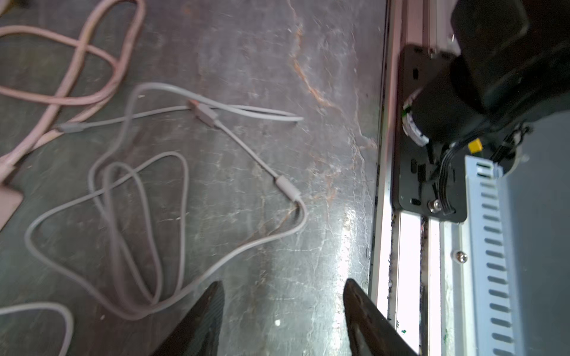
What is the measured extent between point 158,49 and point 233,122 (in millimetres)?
133

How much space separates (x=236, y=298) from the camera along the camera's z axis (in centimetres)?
17.8

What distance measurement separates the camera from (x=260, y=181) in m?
0.21

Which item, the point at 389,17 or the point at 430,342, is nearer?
the point at 430,342

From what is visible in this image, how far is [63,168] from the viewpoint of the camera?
0.20 m

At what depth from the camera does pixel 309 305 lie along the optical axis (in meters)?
0.18

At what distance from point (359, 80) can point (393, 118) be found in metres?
0.06

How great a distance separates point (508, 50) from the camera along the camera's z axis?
0.370 feet

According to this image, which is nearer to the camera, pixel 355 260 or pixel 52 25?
pixel 355 260

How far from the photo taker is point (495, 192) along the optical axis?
0.21 metres

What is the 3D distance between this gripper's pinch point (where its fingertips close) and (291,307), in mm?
102

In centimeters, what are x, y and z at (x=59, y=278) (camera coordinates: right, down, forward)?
(-19.5, 8.3, 17.5)

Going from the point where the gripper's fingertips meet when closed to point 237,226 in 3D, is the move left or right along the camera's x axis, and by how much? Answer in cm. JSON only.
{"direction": "left", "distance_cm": 4.4}

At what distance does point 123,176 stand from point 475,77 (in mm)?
296

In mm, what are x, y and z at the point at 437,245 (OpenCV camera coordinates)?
(152, 63, 196)

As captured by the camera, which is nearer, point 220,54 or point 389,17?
point 220,54

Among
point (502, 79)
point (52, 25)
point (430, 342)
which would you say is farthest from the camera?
point (52, 25)

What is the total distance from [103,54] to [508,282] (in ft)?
1.57

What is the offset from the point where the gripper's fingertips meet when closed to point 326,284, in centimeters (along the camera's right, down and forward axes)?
(4.0, 4.3, 8.9)

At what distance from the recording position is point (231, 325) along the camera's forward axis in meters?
0.17

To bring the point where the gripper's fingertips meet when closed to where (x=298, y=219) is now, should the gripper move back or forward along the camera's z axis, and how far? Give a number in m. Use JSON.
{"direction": "forward", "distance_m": 0.103}

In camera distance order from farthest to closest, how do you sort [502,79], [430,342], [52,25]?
[52,25]
[430,342]
[502,79]

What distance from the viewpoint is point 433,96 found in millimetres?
180

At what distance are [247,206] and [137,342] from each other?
0.448ft

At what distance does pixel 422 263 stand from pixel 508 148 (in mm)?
165

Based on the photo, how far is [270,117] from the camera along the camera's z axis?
8.93 inches

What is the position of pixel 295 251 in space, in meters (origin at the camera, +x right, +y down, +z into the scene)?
(0.012, 0.067, 0.191)
